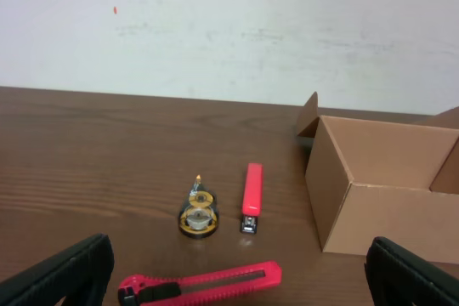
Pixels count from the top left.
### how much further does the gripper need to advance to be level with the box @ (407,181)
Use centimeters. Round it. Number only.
27

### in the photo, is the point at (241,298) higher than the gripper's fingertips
no

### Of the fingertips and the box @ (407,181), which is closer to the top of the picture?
the box @ (407,181)

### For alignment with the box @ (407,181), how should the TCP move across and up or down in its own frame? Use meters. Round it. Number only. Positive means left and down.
(-0.25, 0.14)

